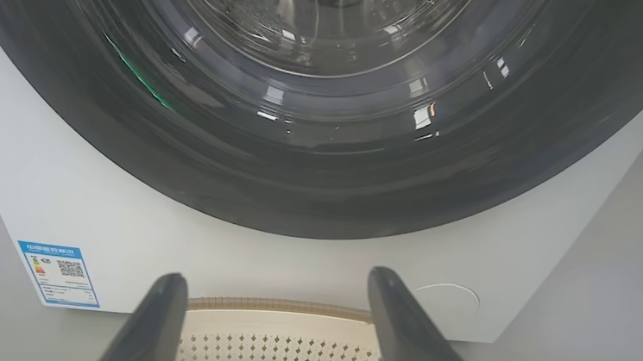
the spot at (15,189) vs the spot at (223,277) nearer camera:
spot at (15,189)
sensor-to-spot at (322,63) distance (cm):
36.5
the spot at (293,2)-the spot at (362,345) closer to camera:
spot at (293,2)
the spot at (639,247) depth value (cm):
83.1
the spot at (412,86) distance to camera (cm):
36.2
